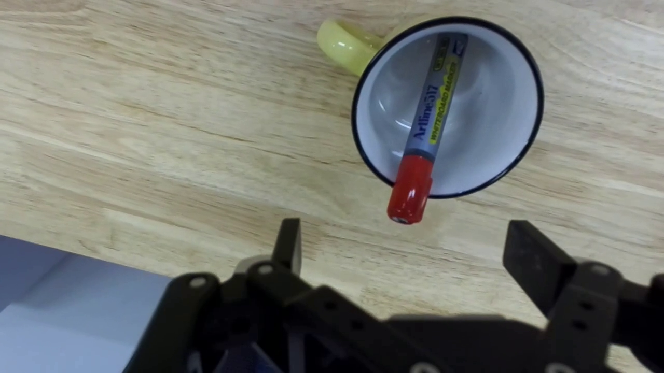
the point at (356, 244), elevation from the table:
0 cm
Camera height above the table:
28 cm
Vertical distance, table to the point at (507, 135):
7 cm
